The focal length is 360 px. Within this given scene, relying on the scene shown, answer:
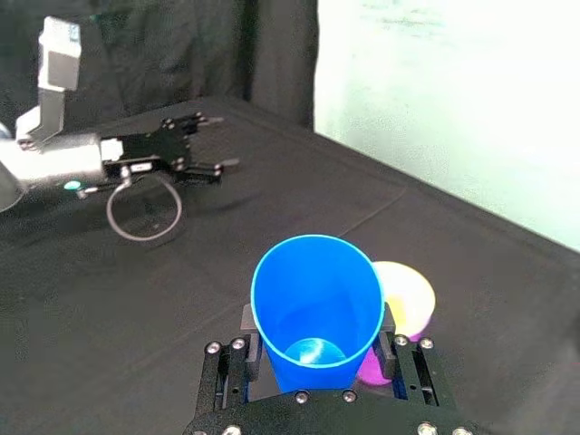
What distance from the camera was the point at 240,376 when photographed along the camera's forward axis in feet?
0.48

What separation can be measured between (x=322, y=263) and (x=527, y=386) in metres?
0.24

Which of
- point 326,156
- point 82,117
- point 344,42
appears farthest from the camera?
point 344,42

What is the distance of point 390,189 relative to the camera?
53.3 centimetres

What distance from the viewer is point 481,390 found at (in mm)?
295

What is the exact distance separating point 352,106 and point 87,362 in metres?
0.85

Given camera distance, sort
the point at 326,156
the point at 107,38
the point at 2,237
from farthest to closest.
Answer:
the point at 107,38 > the point at 326,156 > the point at 2,237

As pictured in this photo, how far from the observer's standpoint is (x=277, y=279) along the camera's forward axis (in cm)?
18.4

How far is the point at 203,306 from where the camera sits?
1.218 feet

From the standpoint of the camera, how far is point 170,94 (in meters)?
0.82

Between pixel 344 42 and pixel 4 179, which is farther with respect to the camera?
pixel 344 42

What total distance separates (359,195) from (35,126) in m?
0.39

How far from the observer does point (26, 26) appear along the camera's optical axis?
62.3cm

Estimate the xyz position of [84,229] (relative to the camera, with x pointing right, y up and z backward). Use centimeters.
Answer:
(-28.1, -0.9, -47.6)

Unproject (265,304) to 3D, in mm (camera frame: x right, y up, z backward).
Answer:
(-14, -42, -182)

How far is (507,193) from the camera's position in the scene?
2.348 feet

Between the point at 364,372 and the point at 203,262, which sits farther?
the point at 203,262

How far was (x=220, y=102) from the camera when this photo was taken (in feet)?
2.77

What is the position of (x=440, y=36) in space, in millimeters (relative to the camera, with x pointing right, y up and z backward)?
(290, 368, -696)

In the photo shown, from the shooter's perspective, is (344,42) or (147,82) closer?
(147,82)

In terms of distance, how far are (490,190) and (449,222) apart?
350 millimetres

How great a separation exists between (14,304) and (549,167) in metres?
0.82

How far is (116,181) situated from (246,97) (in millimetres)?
598
